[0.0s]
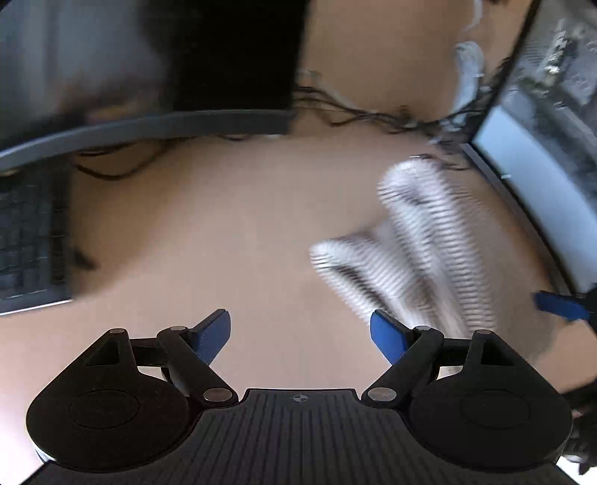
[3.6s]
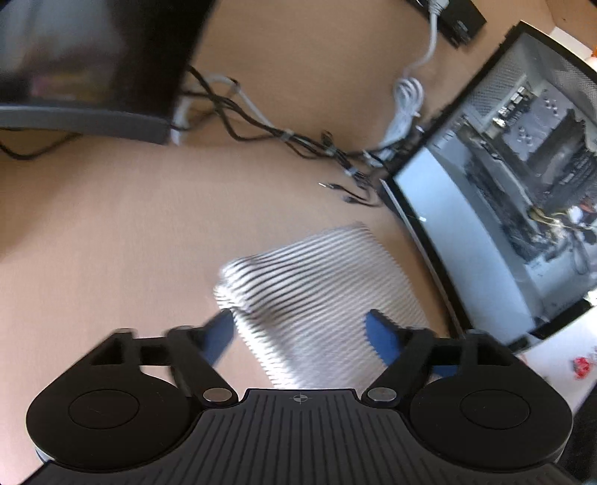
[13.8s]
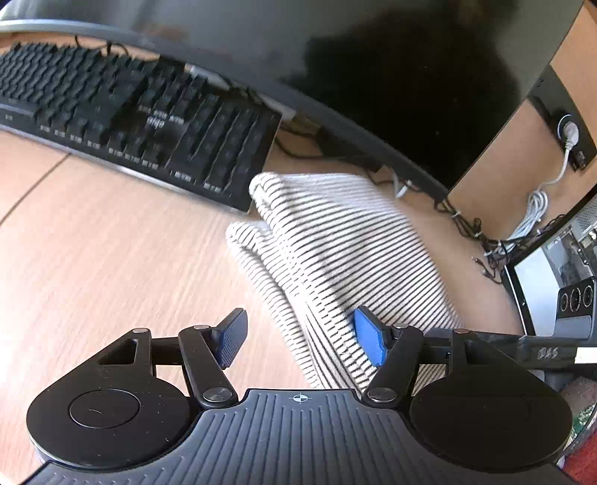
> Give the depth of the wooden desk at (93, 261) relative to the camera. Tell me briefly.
That's 158mm.
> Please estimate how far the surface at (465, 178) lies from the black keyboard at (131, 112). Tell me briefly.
~540mm
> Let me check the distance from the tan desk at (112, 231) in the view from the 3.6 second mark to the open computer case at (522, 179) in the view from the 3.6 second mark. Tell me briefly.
Roughly 476mm in a straight line.
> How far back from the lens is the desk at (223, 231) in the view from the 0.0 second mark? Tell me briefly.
Depth: 249mm.
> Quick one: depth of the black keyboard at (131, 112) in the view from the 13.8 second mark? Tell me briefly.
Estimated at 214mm.
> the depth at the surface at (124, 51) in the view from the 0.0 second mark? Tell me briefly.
Approximately 118mm.
